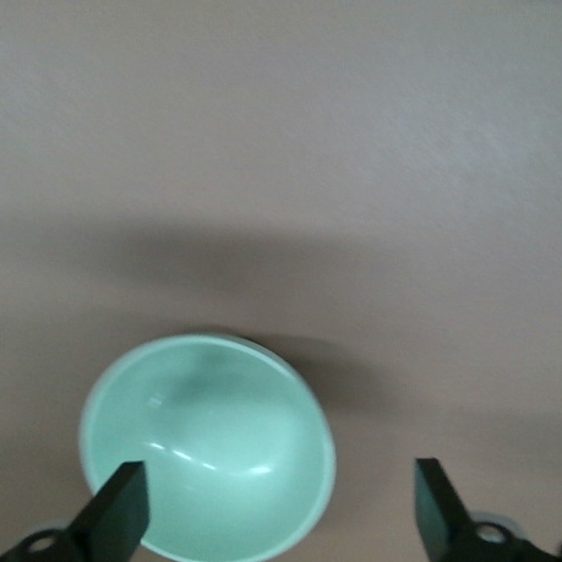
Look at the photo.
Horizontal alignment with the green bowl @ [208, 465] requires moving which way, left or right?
left
